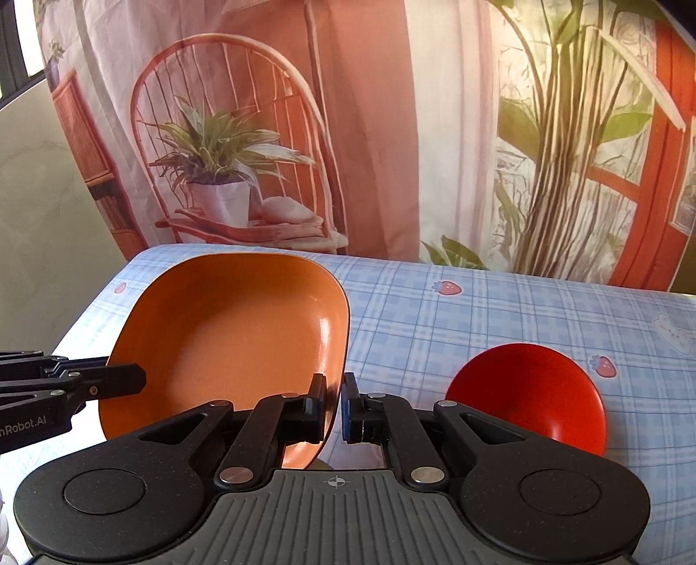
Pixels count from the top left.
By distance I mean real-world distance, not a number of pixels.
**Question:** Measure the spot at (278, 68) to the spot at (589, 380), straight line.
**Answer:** 44.5 cm

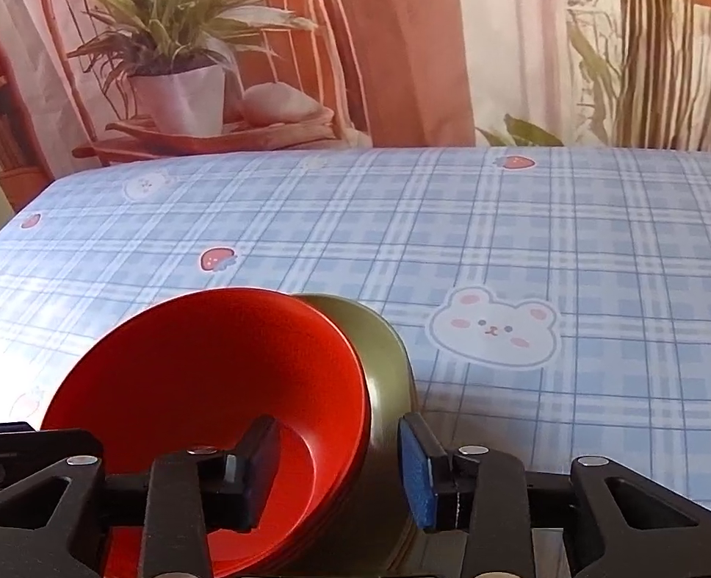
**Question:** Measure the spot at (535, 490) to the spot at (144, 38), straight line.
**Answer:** 62.8 cm

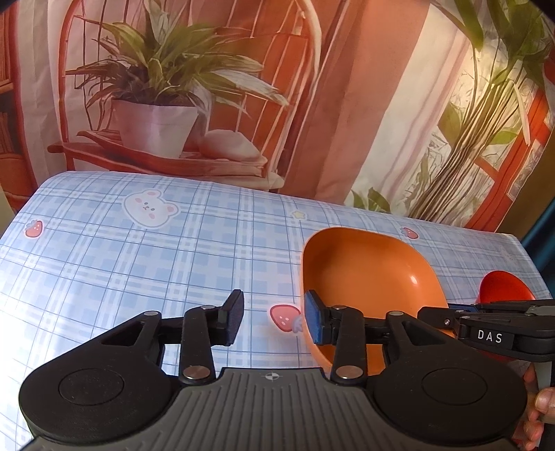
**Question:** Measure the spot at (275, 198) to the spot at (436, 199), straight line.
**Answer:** 31.4 cm

